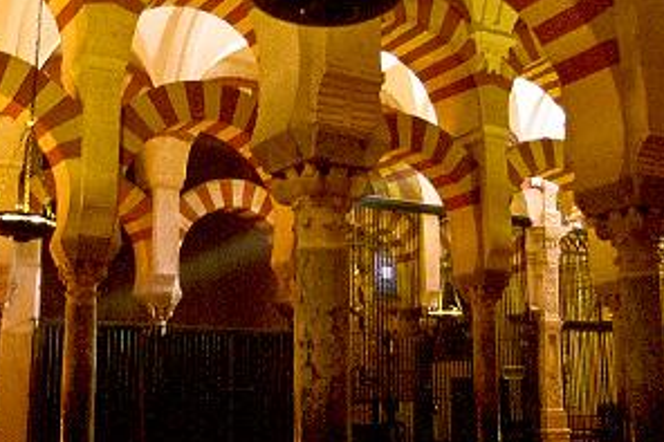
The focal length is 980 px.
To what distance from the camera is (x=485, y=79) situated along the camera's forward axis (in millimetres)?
9236

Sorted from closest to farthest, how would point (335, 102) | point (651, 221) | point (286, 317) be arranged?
point (335, 102) → point (651, 221) → point (286, 317)

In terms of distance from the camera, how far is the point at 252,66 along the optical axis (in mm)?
12653

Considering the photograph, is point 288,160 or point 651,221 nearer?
point 288,160

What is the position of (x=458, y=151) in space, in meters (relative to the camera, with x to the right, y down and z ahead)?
(1.20, -0.67, 9.38)

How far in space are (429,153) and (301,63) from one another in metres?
5.84

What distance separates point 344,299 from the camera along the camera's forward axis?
4.06m

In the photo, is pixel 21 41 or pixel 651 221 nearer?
pixel 651 221

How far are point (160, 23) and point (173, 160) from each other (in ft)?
5.73

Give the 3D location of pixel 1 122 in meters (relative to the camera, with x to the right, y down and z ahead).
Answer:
(-3.95, -1.18, 11.43)

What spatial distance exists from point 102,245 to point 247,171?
25.8 feet

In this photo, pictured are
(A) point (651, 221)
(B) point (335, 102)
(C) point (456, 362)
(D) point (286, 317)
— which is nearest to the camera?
(B) point (335, 102)

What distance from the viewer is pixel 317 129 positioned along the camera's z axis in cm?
395

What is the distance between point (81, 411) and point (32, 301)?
474cm

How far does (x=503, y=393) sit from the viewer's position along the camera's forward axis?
1473 centimetres

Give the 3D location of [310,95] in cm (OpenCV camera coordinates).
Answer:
(-9, -52, 399)

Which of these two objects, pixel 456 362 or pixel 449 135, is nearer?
pixel 449 135

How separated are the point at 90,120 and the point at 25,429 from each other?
545 cm

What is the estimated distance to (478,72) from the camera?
30.3ft

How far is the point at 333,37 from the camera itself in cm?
403

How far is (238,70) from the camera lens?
1282cm

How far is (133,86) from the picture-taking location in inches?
393

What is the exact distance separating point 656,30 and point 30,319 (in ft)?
27.5
